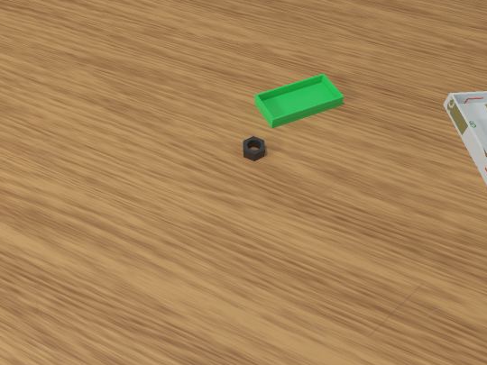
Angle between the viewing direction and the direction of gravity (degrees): 36
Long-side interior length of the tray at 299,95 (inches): 2.5
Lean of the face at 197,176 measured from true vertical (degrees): 90
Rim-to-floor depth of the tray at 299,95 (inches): 0.3
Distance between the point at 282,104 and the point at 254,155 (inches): 2.6
